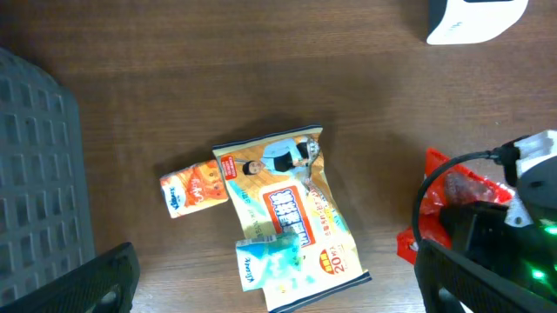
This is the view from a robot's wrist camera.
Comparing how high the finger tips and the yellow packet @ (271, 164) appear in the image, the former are lower.
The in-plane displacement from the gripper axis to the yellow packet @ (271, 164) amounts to 0.01 m to the left and 0.08 m down.
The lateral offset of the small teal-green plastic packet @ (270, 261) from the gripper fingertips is 0.01 m to the left.
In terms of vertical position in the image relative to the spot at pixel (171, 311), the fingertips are further up.
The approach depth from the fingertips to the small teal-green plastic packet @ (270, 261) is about 0.16 m.
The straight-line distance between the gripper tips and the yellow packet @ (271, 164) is 0.24 m.
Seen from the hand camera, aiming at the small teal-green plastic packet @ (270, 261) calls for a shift down.
